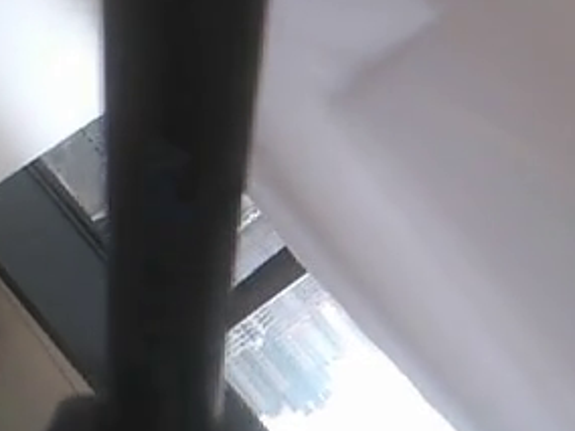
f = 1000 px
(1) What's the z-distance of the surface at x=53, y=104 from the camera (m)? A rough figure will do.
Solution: 0.36 m
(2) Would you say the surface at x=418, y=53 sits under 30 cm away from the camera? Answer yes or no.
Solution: no
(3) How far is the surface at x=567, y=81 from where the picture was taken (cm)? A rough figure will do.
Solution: 43 cm
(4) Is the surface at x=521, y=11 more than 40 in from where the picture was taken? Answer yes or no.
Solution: no
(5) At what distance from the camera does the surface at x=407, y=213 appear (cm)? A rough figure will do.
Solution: 57 cm
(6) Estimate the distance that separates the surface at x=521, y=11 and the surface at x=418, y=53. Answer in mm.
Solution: 67 mm
